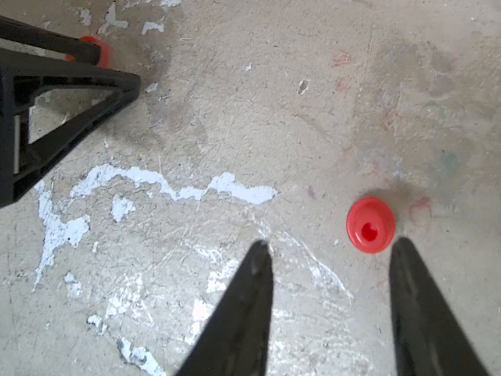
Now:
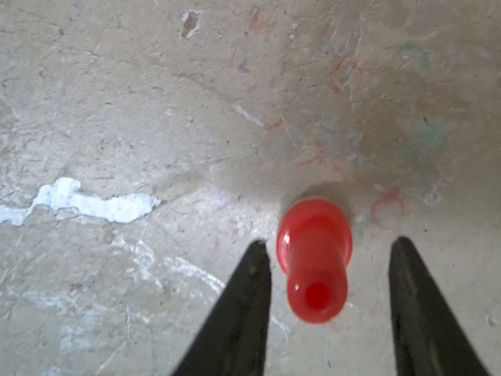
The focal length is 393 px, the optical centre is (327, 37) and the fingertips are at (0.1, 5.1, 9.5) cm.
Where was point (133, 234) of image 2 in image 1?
[260, 213]
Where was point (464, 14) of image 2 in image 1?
[465, 85]
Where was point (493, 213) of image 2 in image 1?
[497, 223]
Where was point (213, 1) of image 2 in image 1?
[316, 74]
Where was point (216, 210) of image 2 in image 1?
[310, 202]
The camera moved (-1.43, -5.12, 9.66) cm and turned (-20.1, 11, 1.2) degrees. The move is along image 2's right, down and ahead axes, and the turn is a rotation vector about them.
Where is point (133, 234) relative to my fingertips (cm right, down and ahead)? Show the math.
Same point in image 1: (260, 213)
Lens distortion: small
Without the rotation = (260, 213) rotated by (20.1, -11, -1.2) degrees = (190, 71)
Shift in y = 71 − 234 = -163 px
Pixels from centre = 71 − 37 = 34 px
Depth = (focal length × move down − pixels from centre × move ahead) ÷ shift = (393 × (-5.12) − 34 × 9.66) ÷ (-163) = (-2012.16 − 328.44) ÷ (-163) = -2340.6 ÷ (-163) = 14.4 cm
Right of the camera ≈ -7.1 cm
Down from the camera ≈ 6.7 cm
Offset = (right, down, depth) − fingertips = (-7.1, 6.7, 14.4) − (0.1, 5.1, 9.5) = (-7.2, 1.6, 4.9) cm
Between the fingers? no
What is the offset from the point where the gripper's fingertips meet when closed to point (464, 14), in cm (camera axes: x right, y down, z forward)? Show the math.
Same point in image 1: (465, 85)
Lens distortion: small
Without the rotation = (465, 85) rotated by (20.1, -11, -1.2) degrees = (385, -56)
Shift in x = 385 − 464 = -79 px
Pixels from centre = 385 − 327 = 58 px
Depth = (focal length × move right − pixels from centre × move ahead) ÷ shift = (393 × (-1.43) − 58 × 9.66) ÷ (-79) = (-561.99 − 560.28) ÷ (-79) = -1122.27 ÷ (-79) = 14.2 cm
Right of the camera = (x − centre x) × depth ÷ focal length = (464 − 327) × 14.2 ÷ 393 = 5.0 cm
Down from the camera = (y − centre y) × depth ÷ focal length = (14 − 37) × 14.2 ÷ 393 = -0.8 cm
Offset = (right, down, depth) − fingertips = (5.0, -0.8, 14.2) − (0.1, 5.1, 9.5) = (4.9, -5.9, 4.7) cm
Between the fingers? no
